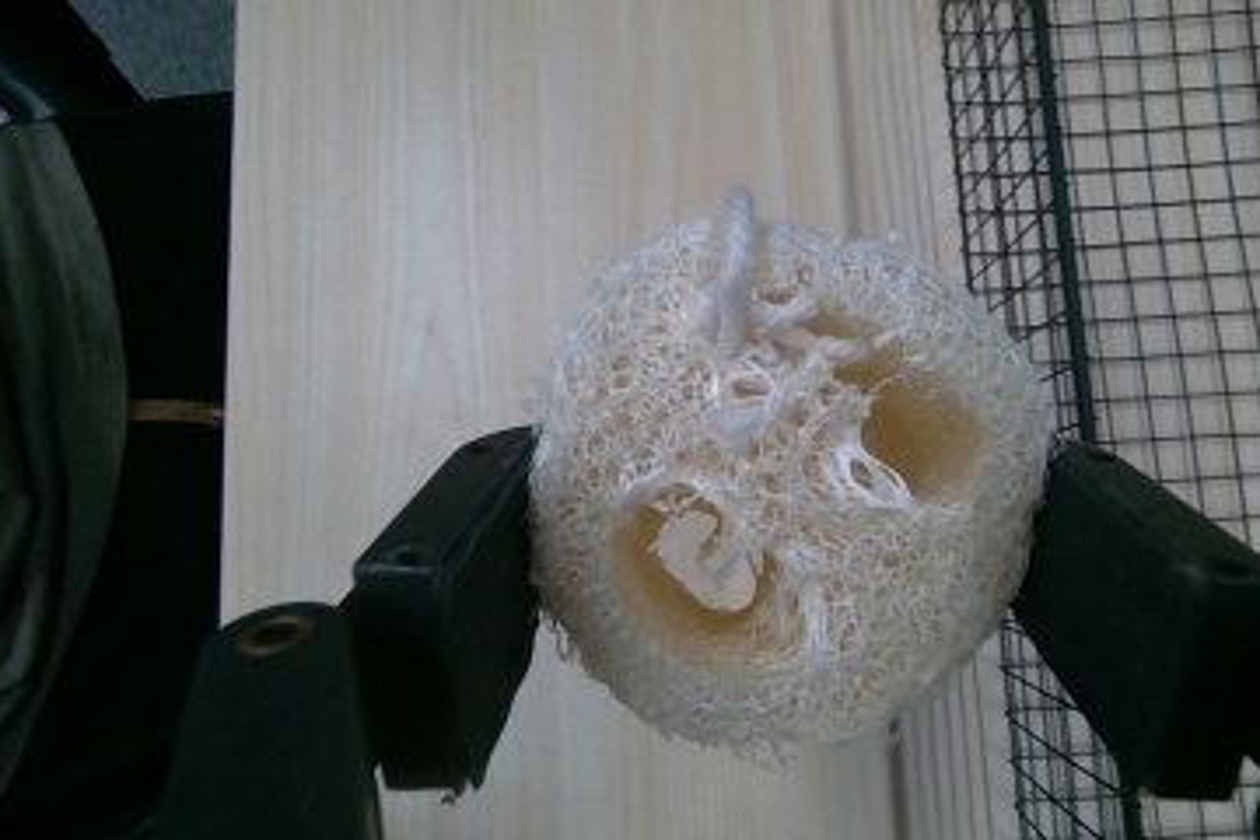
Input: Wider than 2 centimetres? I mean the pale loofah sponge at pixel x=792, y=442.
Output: yes
